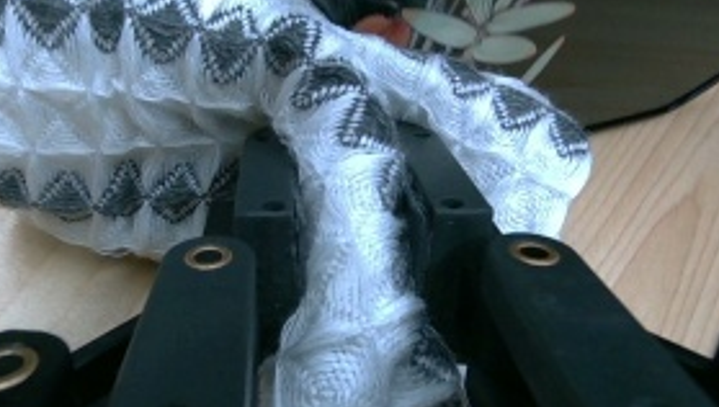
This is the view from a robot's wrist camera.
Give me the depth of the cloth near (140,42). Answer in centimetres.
about 7.9 centimetres
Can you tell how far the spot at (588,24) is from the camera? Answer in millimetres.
about 128 millimetres
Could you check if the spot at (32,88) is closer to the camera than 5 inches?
yes
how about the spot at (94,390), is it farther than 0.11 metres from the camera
no
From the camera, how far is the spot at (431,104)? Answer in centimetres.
about 9.6 centimetres
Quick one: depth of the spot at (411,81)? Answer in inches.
about 3.7 inches
